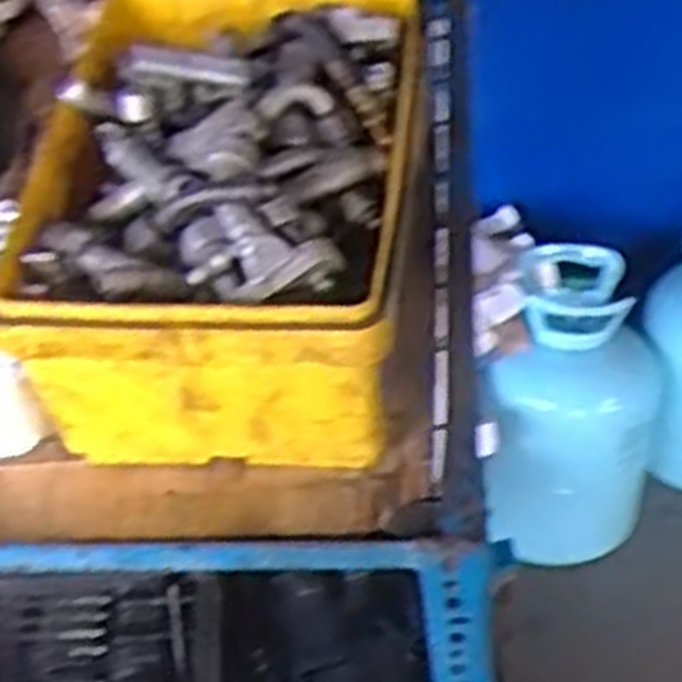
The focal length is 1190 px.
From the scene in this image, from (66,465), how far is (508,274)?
95.1 centimetres

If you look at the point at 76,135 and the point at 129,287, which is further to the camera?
the point at 76,135

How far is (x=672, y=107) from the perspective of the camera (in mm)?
1506

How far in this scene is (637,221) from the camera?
161.6 cm

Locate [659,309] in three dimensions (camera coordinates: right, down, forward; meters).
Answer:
(0.407, -0.040, 1.495)

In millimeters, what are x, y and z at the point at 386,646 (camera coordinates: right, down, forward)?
(45, 299, 1146)

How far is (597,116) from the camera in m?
1.54

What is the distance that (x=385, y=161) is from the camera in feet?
2.11

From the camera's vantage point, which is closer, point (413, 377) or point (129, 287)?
point (129, 287)

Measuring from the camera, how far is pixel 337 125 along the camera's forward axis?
65.1cm

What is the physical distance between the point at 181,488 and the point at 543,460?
883mm

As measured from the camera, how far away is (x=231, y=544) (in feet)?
2.01

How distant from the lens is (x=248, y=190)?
578mm

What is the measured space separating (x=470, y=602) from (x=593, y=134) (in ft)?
3.40

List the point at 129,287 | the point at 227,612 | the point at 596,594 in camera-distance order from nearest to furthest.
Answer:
the point at 129,287 < the point at 227,612 < the point at 596,594

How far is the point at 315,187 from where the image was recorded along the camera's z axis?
2.048 feet

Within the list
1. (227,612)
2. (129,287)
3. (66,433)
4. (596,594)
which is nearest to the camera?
(129,287)

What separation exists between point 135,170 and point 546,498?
0.97 metres

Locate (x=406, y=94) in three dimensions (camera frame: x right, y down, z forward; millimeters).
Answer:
(37, -135, 670)

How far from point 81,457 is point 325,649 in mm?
576

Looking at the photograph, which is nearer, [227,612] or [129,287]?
[129,287]

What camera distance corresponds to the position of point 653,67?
58.04 inches

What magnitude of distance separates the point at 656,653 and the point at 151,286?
3.696 ft
